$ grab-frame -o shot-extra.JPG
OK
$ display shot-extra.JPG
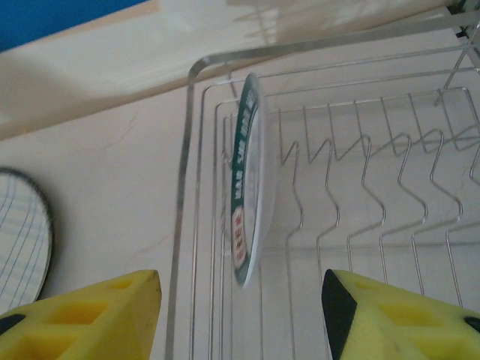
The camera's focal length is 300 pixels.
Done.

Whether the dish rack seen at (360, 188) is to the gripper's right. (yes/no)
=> Yes
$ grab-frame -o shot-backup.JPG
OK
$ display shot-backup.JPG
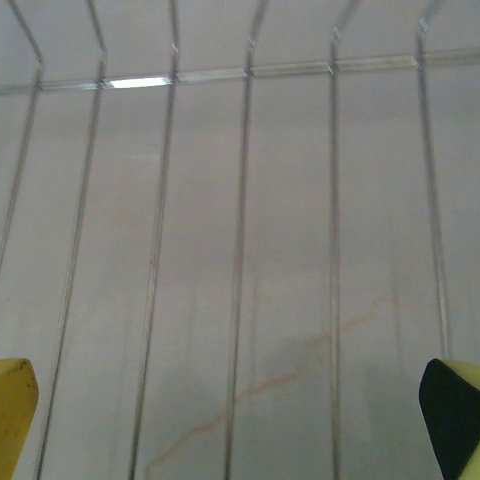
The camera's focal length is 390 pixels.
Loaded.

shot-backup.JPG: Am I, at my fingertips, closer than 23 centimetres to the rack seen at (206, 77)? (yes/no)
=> Yes
